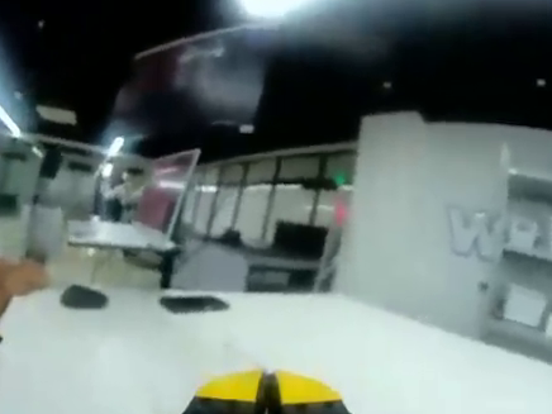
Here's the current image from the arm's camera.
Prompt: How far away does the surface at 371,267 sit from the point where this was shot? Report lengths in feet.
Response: 9.8 ft from the camera.

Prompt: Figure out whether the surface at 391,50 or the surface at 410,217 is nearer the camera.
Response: The surface at 391,50 is nearer.

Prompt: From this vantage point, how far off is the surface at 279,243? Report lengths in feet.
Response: It's roughly 12.1 ft from the lens.

